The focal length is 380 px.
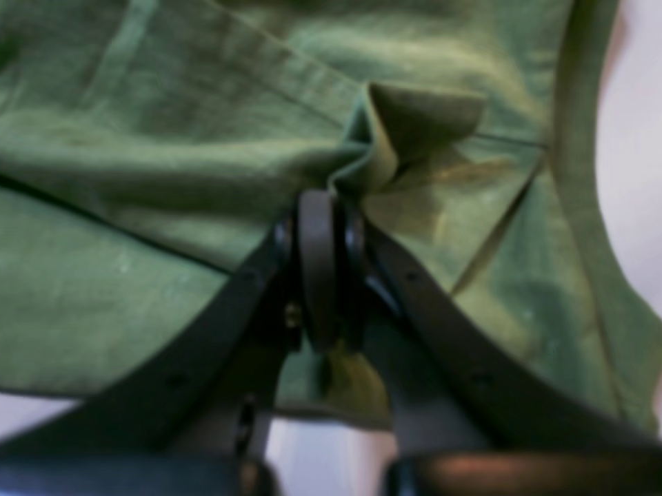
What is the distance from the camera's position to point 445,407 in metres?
0.060

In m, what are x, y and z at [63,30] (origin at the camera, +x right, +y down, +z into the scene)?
(-0.088, -0.072, 0.124)

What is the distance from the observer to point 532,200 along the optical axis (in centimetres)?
12.3

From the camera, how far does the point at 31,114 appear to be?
12.7 centimetres

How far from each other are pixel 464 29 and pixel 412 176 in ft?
0.192

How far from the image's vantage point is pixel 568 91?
0.130m

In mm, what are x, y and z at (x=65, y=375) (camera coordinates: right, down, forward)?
(-82, 39, 116)

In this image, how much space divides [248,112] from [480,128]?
3.05 inches

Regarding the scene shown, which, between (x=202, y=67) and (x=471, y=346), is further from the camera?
(x=202, y=67)

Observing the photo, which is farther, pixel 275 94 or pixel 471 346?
pixel 275 94

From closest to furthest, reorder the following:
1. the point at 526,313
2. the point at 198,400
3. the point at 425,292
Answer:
1. the point at 198,400
2. the point at 425,292
3. the point at 526,313

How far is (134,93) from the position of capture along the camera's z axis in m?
0.125

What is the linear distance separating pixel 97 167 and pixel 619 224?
176mm

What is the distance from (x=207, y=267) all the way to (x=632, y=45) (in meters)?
0.174

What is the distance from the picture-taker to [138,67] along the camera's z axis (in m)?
0.123

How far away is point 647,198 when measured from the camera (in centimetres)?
13.2

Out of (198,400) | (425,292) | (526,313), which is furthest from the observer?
(526,313)

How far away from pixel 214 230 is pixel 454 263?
0.077 metres

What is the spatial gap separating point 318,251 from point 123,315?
0.074 metres

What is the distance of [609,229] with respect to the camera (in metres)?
0.131

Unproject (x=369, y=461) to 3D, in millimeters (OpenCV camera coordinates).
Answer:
(12, 68, 120)

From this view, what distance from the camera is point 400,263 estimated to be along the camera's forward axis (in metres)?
0.086
